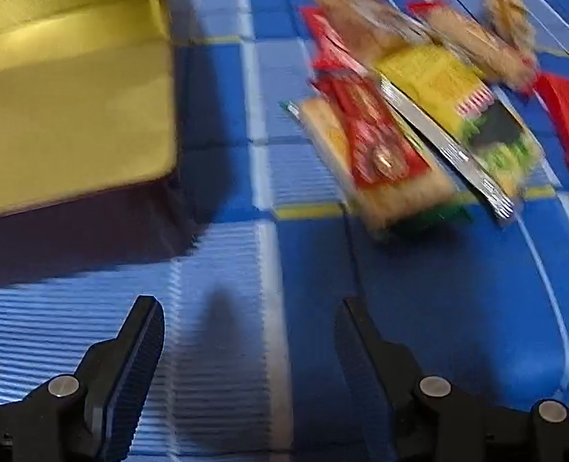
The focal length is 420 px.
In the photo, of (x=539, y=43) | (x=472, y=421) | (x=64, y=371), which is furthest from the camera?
(x=539, y=43)

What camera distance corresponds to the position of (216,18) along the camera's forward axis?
29.3 cm

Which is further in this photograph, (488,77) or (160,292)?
(488,77)

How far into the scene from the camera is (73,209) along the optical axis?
0.432ft

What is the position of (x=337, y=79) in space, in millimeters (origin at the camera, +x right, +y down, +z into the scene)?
(27, -75, 198)

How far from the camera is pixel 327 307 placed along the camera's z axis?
165 millimetres

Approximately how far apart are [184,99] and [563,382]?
0.254m

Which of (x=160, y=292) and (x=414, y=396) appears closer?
(x=414, y=396)

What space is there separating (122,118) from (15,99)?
0.312 feet

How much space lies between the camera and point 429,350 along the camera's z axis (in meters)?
0.156

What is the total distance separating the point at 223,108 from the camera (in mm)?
231

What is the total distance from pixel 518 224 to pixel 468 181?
0.115 feet

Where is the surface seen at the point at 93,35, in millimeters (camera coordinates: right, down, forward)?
(-150, -153, 280)

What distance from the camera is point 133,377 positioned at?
85 millimetres

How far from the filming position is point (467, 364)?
0.152 meters

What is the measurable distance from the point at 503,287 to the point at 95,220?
0.567ft

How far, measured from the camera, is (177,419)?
5.43 inches

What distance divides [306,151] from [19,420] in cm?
18.2

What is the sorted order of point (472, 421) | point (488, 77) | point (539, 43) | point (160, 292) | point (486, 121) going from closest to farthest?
point (472, 421) → point (160, 292) → point (486, 121) → point (488, 77) → point (539, 43)

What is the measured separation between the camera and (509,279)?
0.174 metres

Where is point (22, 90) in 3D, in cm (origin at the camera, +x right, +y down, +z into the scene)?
(-18.6, -9.7, 24.3)

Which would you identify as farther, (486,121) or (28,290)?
(486,121)

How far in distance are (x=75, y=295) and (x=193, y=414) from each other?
0.235 ft
